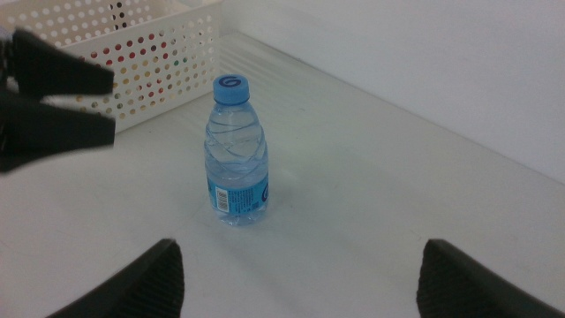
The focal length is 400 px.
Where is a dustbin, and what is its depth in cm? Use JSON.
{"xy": [133, 53], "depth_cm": 50.3}
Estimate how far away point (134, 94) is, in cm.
54.0
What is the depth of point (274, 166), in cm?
51.7
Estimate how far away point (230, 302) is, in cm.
36.4
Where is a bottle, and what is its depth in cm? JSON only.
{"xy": [237, 154], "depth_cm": 37.3}
